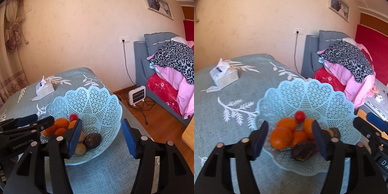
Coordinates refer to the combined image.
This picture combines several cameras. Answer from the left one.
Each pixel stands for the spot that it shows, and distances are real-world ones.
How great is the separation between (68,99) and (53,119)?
0.129 meters

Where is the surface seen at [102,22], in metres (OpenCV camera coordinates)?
(0.062, -1.044, 0.968)

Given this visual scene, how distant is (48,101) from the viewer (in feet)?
1.195

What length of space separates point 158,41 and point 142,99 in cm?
102.8

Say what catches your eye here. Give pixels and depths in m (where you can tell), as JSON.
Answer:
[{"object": "cream wall", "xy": [80, 37], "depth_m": 1.005}, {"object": "grey-blue bed", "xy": [141, 62], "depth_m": 1.268}, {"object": "white socket", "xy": [124, 39], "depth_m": 1.167}, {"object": "small white heater", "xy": [137, 95], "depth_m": 1.254}, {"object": "beige patterned curtain", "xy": [8, 49]}, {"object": "dark cord", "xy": [126, 65]}]

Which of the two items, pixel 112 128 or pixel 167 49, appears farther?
pixel 167 49

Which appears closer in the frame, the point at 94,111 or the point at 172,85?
the point at 94,111

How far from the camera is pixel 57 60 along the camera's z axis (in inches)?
41.75

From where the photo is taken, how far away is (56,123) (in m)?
0.206

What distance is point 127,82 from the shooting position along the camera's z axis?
1.540m

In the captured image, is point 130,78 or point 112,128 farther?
point 130,78

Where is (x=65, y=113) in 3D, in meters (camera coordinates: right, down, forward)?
(-0.095, 0.050, 0.266)

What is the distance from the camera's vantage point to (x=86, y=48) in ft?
3.626

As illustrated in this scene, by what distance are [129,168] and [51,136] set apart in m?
0.159

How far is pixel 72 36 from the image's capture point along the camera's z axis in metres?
0.971

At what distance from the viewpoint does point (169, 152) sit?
4.6 centimetres

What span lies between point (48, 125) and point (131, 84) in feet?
5.404

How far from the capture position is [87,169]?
13.4cm
